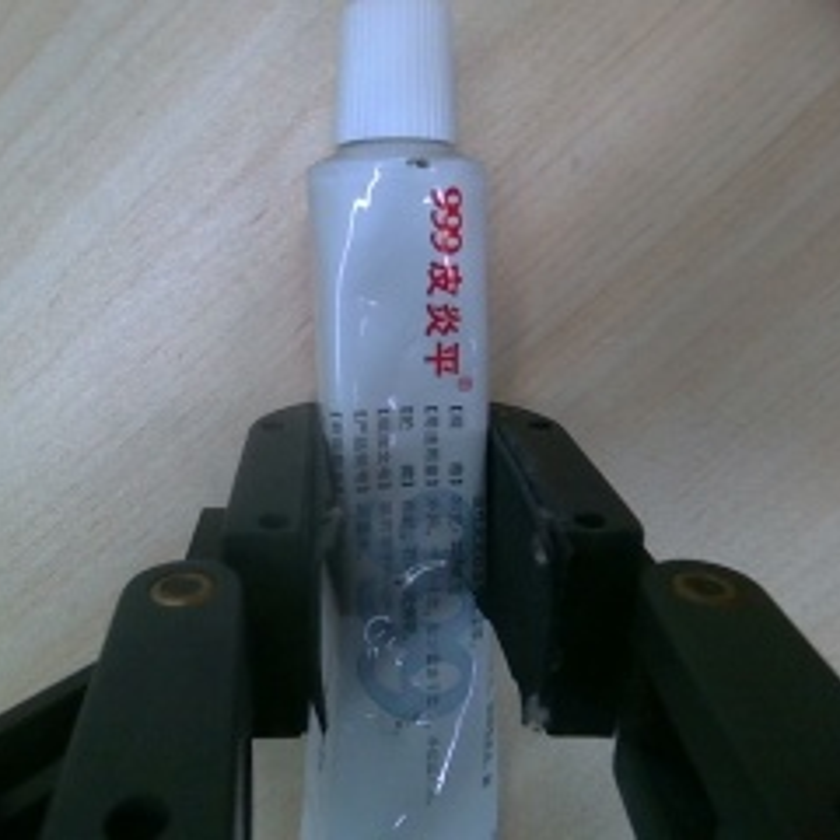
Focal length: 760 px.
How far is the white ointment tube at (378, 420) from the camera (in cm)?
8.8
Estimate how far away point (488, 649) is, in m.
0.089
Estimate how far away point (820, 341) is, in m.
0.104
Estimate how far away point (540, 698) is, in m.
0.075
